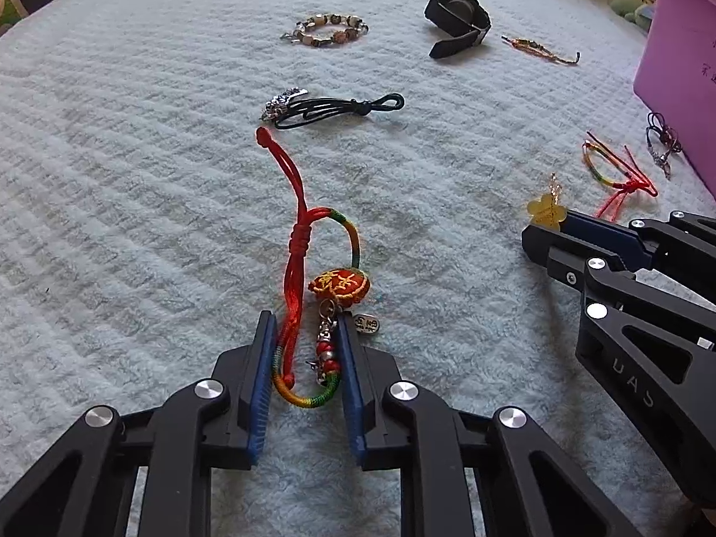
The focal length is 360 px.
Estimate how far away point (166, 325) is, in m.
0.12
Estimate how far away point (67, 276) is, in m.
0.14
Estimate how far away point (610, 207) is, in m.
0.16
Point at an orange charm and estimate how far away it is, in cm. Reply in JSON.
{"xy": [343, 284], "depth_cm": 12.5}
